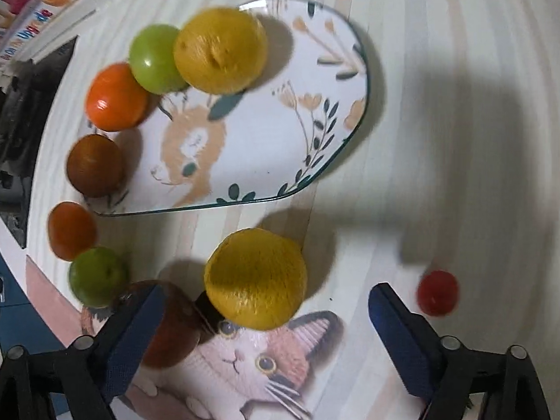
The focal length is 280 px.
Operator: Not the length, the width: how wide is the yellow lemon at <256, 272>? (Unit: mm) Format: JSON
Robot: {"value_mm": 54}
Operator: I'm trying to figure out if the green apple at <99, 276> or the small red tomato at <439, 289> is closer to the camera. Which? Format: JSON
Robot: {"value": "small red tomato"}
Operator: Kindly provide the distance between the green apple at <99, 276> and the small red tomato at <439, 289>. (Unit: mm) Format: JSON
Robot: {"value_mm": 243}
